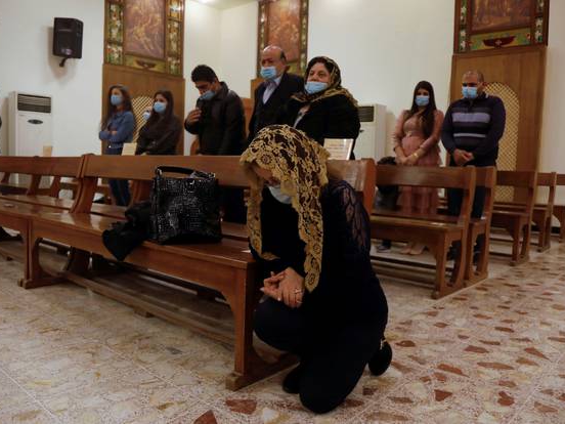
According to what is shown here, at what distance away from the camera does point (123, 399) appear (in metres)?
1.69

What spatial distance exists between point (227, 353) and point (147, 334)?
418 millimetres

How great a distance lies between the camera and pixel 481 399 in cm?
179

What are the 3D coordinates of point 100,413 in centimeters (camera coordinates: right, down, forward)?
(-54, 60, 159)

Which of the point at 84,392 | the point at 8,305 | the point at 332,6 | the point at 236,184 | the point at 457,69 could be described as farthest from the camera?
the point at 332,6

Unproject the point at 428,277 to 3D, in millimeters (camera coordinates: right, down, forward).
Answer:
(994, 443, 3674)

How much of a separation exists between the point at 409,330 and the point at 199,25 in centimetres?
878

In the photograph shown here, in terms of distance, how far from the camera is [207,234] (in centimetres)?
217

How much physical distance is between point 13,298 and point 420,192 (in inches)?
129

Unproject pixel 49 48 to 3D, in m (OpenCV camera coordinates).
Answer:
(-3.57, -2.50, 8.13)

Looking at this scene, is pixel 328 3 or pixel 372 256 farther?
pixel 328 3

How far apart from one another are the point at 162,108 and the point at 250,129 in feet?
5.20

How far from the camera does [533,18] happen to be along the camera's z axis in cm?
676

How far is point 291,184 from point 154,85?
841 centimetres

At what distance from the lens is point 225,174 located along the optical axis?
2.27m

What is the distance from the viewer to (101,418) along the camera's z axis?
157 cm

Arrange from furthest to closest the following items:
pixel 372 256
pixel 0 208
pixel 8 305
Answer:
1. pixel 372 256
2. pixel 0 208
3. pixel 8 305

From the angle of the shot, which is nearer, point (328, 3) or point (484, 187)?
point (484, 187)

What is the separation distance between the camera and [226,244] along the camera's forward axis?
85.7 inches

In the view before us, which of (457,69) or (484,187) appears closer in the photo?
(484,187)

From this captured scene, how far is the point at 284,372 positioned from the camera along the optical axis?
1991 mm

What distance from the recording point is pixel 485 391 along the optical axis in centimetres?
186

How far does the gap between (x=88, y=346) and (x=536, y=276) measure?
3.21 metres
